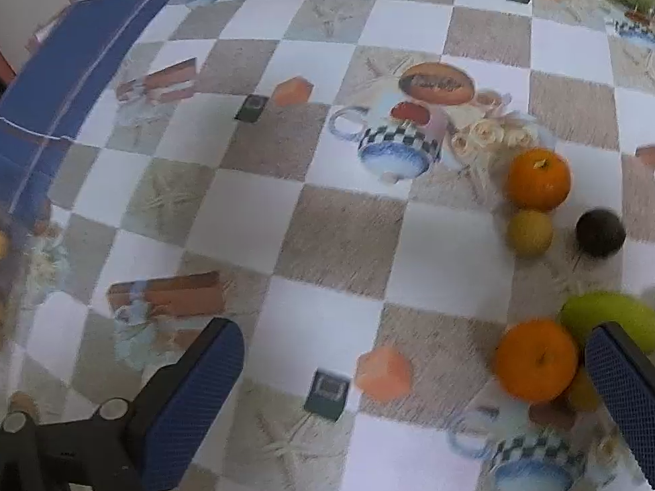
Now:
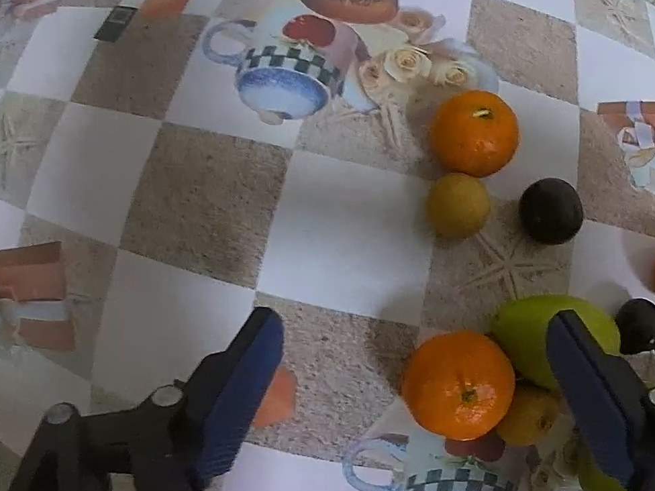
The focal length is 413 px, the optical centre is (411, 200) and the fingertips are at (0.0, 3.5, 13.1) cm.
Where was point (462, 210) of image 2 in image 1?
[533, 236]
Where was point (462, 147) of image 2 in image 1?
[530, 190]
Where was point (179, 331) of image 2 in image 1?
[322, 333]
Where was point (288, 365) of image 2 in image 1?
[408, 355]
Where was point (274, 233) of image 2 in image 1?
[397, 260]
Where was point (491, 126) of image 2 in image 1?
[548, 173]
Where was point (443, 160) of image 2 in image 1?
[517, 201]
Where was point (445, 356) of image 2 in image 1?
[525, 341]
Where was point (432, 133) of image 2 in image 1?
[508, 183]
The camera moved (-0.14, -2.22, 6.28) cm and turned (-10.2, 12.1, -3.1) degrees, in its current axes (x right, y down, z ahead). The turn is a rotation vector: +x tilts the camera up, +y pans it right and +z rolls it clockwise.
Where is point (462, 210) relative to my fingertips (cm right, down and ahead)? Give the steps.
In image 1: (533, 236)
Lens distortion: small
With the camera's turn undone = (533, 236) rotated by (10.2, -12.1, 3.1) degrees = (442, 166)
Parallax in y = 166 − 210 = -44 px
Pixels from centre = 166 − 200 = -34 px
Depth = (focal length × move down − pixels from centre × move ahead) ÷ parallax = (413 × (-2.22) − (-34) × 6.28) ÷ (-44) = (-916.86 − (-213.52)) ÷ (-44) = -703.34 ÷ (-44) = 16.0 cm
Right of the camera = (x − centre x) × depth ÷ focal length = (462 − 411) × 16.0 ÷ 413 = 2.0 cm
Down from the camera = (y − centre y) × depth ÷ focal length = (210 − 200) × 16.0 ÷ 413 = 0.4 cm
From the fingertips = (right, down, depth) − fingertips = (2.0, 0.4, 16.0) − (0.0, 3.5, 13.1) = (2.0, -3.1, 2.9) cm
Between the fingers? no
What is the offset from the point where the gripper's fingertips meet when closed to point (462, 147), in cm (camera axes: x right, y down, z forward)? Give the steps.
In image 1: (530, 190)
Lens distortion: small
With the camera's turn undone = (530, 190) rotated by (10.2, -12.1, 3.1) degrees = (443, 121)
Parallax in y = 121 − 147 = -26 px
Pixels from centre = 121 − 200 = -79 px
Depth = (focal length × move down − pixels from centre × move ahead) ÷ parallax = (413 × (-2.22) − (-79) × 6.28) ÷ (-26) = (-916.86 − (-496.12)) ÷ (-26) = -420.74 ÷ (-26) = 16.2 cm
Right of the camera = (x − centre x) × depth ÷ focal length = (462 − 411) × 16.2 ÷ 413 = 2.0 cm
Down from the camera = (y − centre y) × depth ÷ focal length = (147 − 200) × 16.2 ÷ 413 = -2.1 cm
From the fingertips = (right, down, depth) − fingertips = (2.0, -2.1, 16.2) − (0.0, 3.5, 13.1) = (2.0, -5.6, 3.1) cm
Between the fingers? no
